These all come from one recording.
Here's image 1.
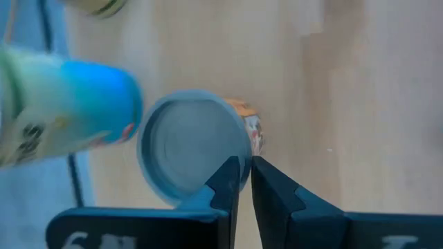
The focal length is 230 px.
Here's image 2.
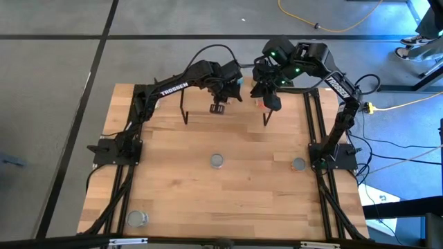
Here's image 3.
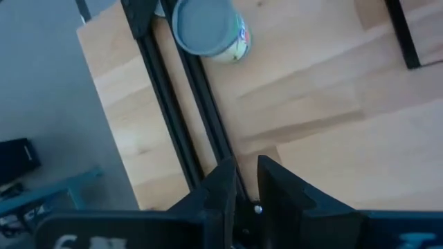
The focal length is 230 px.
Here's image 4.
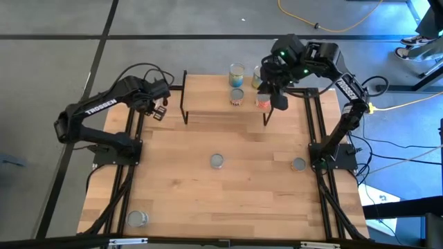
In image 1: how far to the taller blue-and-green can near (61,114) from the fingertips Approximately 10.3 cm.
